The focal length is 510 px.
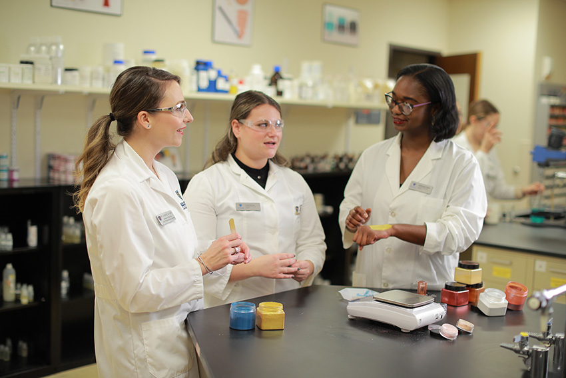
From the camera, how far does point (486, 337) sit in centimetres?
163

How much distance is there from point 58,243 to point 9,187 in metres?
0.45

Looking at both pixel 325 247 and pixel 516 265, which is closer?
pixel 325 247

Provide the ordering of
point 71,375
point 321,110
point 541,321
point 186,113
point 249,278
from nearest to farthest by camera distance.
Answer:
1. point 541,321
2. point 186,113
3. point 249,278
4. point 71,375
5. point 321,110

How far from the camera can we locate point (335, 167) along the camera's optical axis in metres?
4.90

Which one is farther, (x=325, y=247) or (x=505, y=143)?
(x=505, y=143)

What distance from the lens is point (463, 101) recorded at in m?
6.30

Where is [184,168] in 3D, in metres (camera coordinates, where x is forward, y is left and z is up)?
(4.10, 0.79, 0.17)

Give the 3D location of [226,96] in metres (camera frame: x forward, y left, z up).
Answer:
(3.71, 0.41, 0.67)

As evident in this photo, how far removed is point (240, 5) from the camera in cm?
429

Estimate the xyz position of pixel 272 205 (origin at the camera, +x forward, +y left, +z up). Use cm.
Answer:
(226, 5, -7)

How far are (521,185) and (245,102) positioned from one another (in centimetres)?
484

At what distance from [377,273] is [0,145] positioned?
2492mm

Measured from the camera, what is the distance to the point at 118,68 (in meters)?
3.27

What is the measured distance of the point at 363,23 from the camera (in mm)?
5344

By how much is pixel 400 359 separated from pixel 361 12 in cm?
452

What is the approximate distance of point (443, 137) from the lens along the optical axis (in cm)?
226

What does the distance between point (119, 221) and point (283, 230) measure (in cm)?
95

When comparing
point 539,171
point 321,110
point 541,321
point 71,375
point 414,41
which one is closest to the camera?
point 541,321

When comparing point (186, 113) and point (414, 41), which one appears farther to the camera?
point (414, 41)

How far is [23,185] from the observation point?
297cm

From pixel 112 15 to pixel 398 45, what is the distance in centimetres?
332

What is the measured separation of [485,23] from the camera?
6.32 metres
